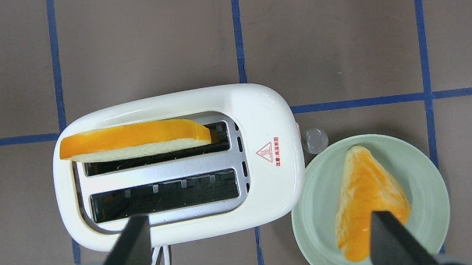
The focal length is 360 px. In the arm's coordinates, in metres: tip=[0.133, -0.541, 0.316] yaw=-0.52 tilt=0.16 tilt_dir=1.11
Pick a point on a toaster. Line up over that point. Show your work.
Toaster: at (235, 183)
Where the gripper would land: (247, 165)
Offset right in the image ≈ -0.012 m
Offset up in the image ≈ -0.022 m
Image right, in the arm's axes = (cos(yaw), sin(yaw)) = (cos(-0.52), sin(-0.52)) = (0.868, -0.497)
Image up, in the arm's axes = (-sin(yaw), cos(yaw)) = (0.497, 0.868)
Move = offset right * image right + offset up * image up = -0.012 * (0.868, -0.497) + (-0.022) * (0.497, 0.868) = (-0.021, -0.013) m
New position = tip + move = (0.133, -0.541) + (-0.021, -0.013) = (0.112, -0.554) m
Length of the move = sqrt((-0.021)^2 + (-0.013)^2) = 0.025 m
Lined up before the move (within 0.02 m)? 0.025 >= 0.02, so no
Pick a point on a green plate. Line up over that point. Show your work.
Green plate: at (313, 214)
Where the gripper would land: (247, 165)
Offset right in the image ≈ 0.088 m
Offset up in the image ≈ -0.093 m
Image right, in the arm's axes = (cos(yaw), sin(yaw)) = (cos(-0.52), sin(-0.52)) = (0.868, -0.497)
Image up, in the arm's axes = (-sin(yaw), cos(yaw)) = (0.497, 0.868)
Move = offset right * image right + offset up * image up = 0.088 * (0.868, -0.497) + (-0.093) * (0.497, 0.868) = (0.030, -0.124) m
New position = tip + move = (0.133, -0.541) + (0.030, -0.124) = (0.163, -0.665) m
Length of the move = sqrt(0.030^2 + (-0.124)^2) = 0.128 m
Lined up before the move (within 0.02 m)? 0.128 >= 0.02, so no
